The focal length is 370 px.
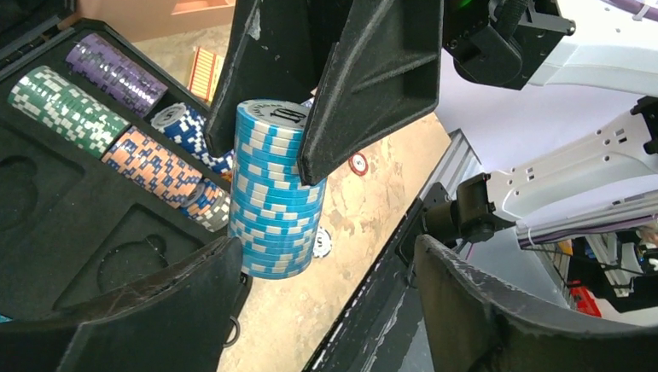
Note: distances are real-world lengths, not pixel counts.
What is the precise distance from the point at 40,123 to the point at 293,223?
0.243 m

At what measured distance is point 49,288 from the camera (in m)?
0.251

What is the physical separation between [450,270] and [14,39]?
34.7cm

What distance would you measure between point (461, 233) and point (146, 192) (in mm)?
426

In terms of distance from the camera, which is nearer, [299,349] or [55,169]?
[55,169]

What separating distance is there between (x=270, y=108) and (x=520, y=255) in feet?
2.738

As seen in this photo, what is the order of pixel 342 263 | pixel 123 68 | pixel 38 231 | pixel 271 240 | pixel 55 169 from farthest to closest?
pixel 342 263 > pixel 123 68 > pixel 55 169 > pixel 38 231 > pixel 271 240

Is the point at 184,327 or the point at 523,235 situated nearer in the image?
the point at 184,327

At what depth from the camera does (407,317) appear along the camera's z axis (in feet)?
1.722

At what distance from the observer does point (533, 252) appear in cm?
86.7

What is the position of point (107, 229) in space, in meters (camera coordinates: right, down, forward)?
(-0.167, 0.033, 0.283)

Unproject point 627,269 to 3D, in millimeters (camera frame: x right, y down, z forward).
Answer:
(1003, 280, 1174)

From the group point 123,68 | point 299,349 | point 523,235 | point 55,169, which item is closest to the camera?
point 55,169

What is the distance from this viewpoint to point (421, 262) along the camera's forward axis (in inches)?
5.25

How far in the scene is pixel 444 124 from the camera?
32.50 inches

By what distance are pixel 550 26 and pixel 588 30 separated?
0.038 meters

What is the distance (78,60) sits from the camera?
297mm

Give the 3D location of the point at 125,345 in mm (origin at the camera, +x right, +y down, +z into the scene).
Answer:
(-38, 30, 71)

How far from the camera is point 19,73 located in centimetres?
27.8

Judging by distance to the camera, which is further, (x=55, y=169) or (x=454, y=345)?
(x=55, y=169)

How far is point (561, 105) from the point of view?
26.59 inches

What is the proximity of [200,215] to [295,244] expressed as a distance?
0.199 metres

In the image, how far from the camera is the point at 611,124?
38.1cm
